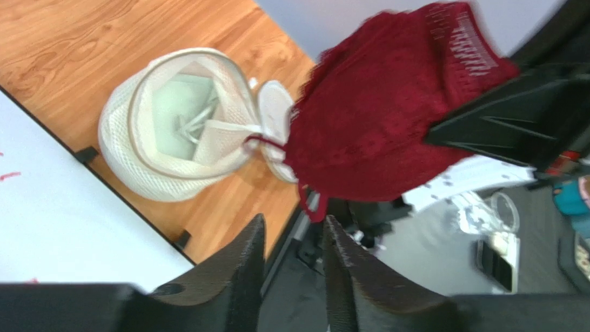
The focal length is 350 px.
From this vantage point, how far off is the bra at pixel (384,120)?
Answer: about 214 millimeters
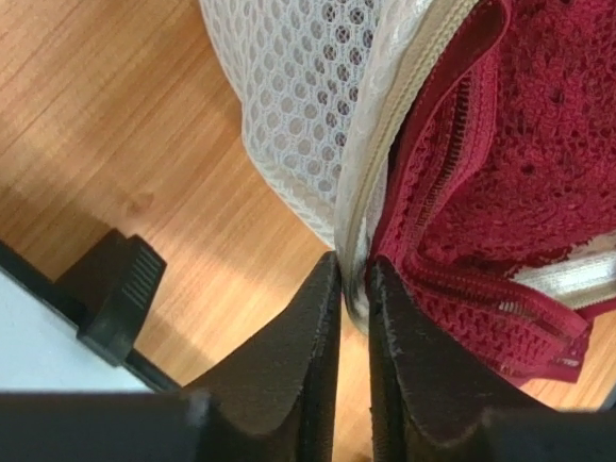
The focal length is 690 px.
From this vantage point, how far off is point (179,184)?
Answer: about 202 millimeters
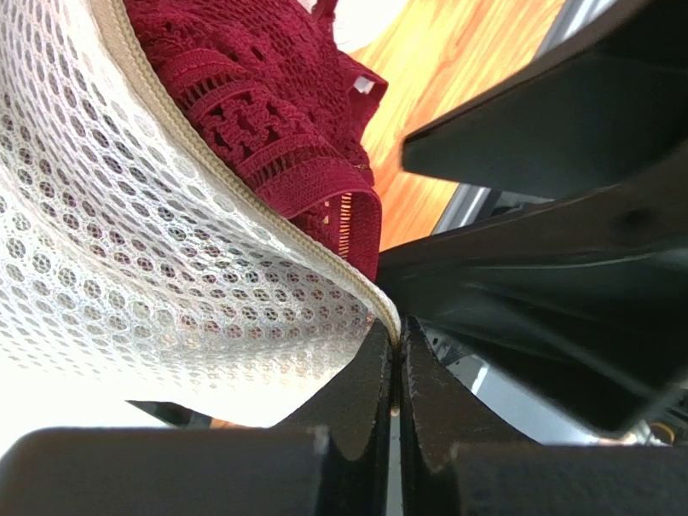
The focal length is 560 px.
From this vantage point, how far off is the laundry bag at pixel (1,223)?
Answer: about 123 millimeters
